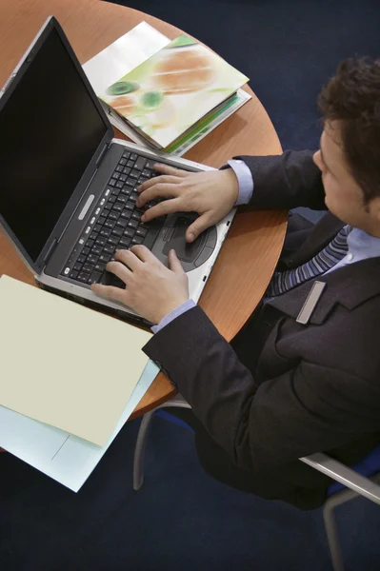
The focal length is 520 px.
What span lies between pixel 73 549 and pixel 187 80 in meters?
1.23

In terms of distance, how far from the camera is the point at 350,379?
0.73 metres

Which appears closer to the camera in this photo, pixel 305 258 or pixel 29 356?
pixel 29 356

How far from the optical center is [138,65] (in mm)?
1128

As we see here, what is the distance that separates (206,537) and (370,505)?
471 mm

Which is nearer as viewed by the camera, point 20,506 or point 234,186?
point 234,186

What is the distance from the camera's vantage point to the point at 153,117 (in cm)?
105

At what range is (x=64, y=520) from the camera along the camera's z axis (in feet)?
4.74

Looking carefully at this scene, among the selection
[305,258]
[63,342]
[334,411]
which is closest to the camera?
[334,411]

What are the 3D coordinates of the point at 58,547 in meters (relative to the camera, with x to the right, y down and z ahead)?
(-0.36, 0.71, 1.42)

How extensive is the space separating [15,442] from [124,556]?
0.78m

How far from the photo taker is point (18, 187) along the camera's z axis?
819 mm

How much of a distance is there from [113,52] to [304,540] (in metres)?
1.34

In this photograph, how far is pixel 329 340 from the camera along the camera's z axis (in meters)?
0.78

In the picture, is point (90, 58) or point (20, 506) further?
point (20, 506)

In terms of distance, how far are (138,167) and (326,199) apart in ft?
1.25

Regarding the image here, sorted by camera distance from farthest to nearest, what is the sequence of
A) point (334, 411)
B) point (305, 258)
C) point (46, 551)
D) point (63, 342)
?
point (46, 551)
point (305, 258)
point (63, 342)
point (334, 411)

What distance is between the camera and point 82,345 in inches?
34.8

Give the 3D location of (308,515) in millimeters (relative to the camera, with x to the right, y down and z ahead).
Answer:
(332, 647, 1470)

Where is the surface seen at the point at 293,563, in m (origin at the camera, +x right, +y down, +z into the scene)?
(0.28, 0.76, 1.42)

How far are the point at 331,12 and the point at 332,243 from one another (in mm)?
1797

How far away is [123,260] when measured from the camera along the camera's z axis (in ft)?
3.00

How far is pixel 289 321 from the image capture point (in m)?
0.90
